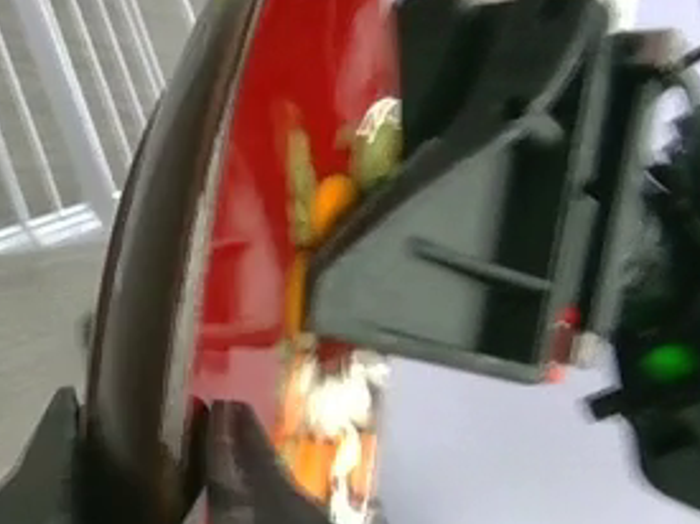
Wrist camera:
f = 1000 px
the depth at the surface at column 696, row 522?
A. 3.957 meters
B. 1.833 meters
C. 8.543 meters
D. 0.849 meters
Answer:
D. 0.849 meters
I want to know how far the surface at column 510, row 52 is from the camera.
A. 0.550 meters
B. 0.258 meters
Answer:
B. 0.258 meters
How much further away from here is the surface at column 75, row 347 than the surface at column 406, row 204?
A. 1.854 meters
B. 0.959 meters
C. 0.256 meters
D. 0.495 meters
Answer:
C. 0.256 meters
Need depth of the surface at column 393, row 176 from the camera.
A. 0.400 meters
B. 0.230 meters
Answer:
B. 0.230 meters
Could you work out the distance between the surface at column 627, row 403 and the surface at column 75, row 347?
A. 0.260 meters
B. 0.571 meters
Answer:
A. 0.260 meters
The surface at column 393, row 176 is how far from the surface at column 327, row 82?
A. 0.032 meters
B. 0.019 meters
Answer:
A. 0.032 meters
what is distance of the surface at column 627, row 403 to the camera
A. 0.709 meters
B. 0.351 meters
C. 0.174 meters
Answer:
B. 0.351 meters
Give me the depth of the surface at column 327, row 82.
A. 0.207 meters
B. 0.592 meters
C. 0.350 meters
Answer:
A. 0.207 meters
